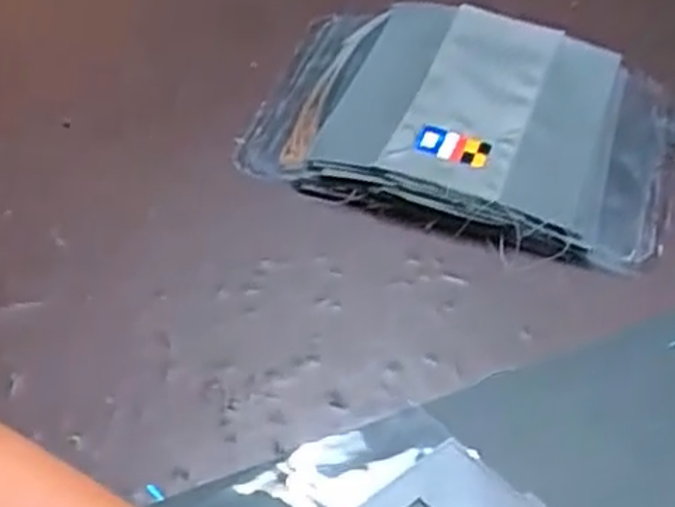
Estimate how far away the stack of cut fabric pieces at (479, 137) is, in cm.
61.6
